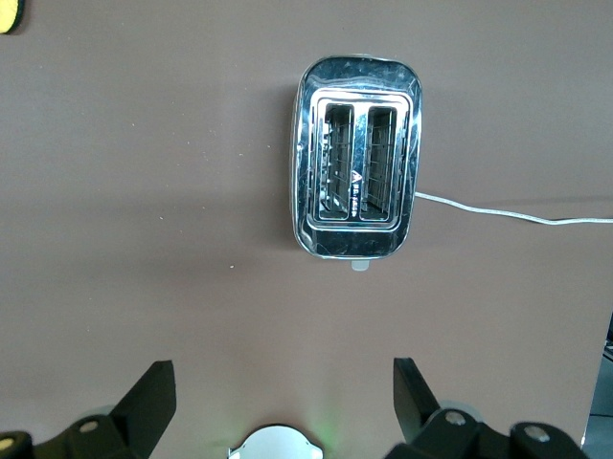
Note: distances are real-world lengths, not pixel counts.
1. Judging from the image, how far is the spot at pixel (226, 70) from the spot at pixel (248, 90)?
45 mm
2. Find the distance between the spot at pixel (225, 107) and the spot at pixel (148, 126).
127 mm
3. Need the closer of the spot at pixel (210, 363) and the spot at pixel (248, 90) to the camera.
The spot at pixel (248, 90)
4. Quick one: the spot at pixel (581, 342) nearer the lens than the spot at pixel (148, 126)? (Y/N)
N
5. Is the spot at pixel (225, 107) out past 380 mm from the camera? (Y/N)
Y
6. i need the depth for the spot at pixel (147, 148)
600 mm
